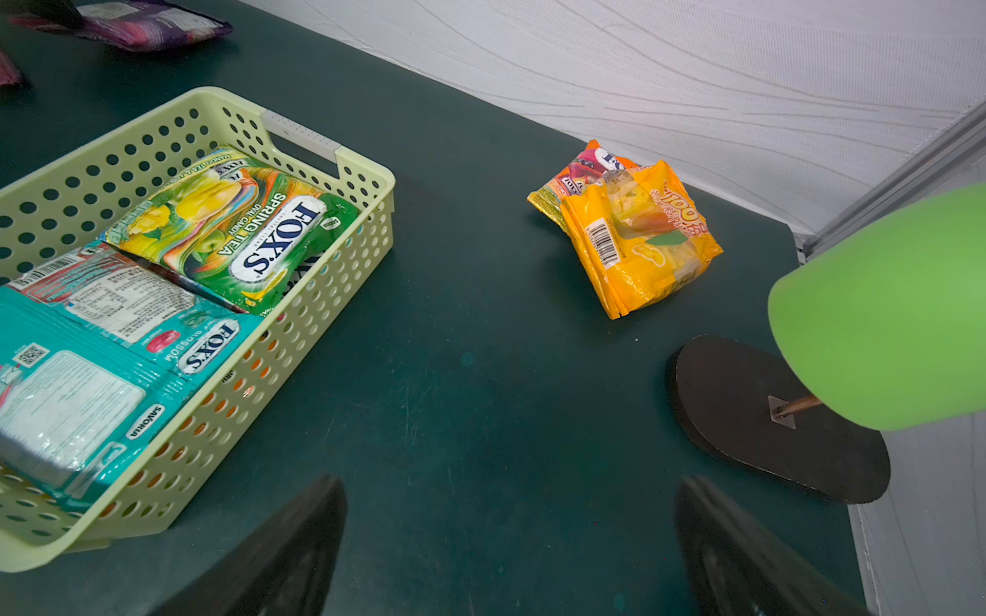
In the end effector frame, the vertical misalignment between the approach axis and the basket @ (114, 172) is 5.0 cm up.
The forward distance from the fingertips along the approach axis to the yellow bag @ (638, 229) is 31.3 cm.
The fingertips would come level with the basket after a forward move of 23.2 cm.
